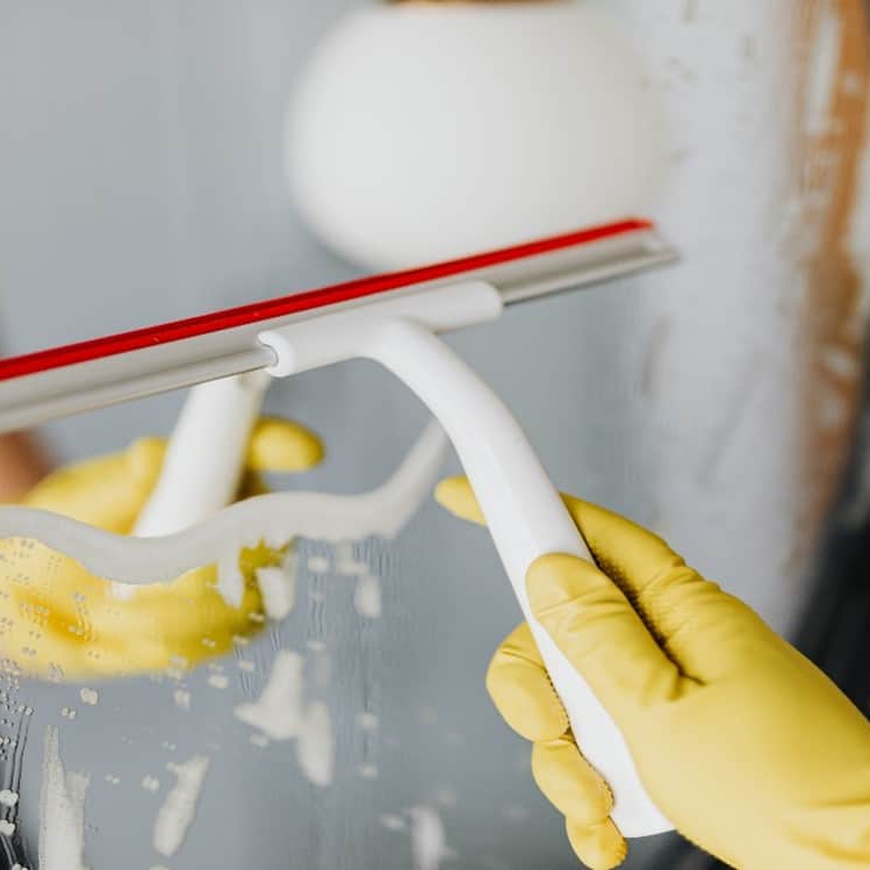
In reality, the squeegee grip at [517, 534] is 2.3 cm wide.
